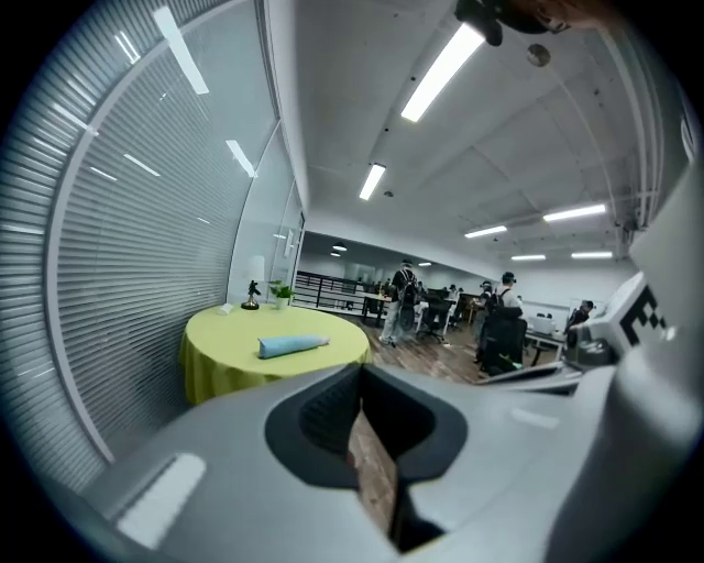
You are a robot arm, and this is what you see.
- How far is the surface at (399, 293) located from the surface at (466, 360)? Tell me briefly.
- Best guess: 1.73 meters.
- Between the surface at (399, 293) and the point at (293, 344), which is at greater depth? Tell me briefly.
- That's the surface at (399, 293).
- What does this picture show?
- A gripper's jaws face a round, cloth-covered table beside a glass wall with blinds, with people and desks in the office behind.
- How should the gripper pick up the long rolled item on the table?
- Grip gently across its middle.
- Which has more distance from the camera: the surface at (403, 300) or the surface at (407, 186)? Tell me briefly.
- The farther one is the surface at (407, 186).
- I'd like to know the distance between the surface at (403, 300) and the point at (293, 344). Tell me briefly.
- 2.46 meters
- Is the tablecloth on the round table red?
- No, it's yellow-green.
